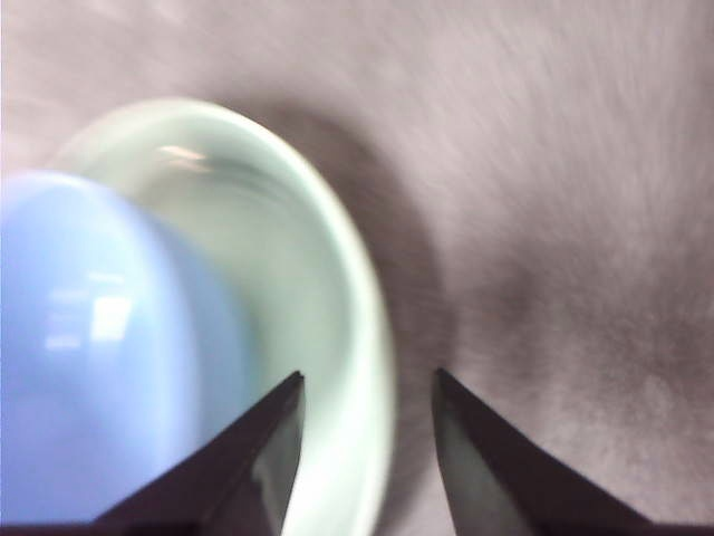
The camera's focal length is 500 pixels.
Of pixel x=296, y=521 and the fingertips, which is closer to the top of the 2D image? The fingertips
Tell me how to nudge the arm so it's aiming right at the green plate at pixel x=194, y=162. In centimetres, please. Left: 7.3 centimeters, up: 3.6 centimeters
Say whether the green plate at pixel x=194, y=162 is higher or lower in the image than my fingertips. Higher
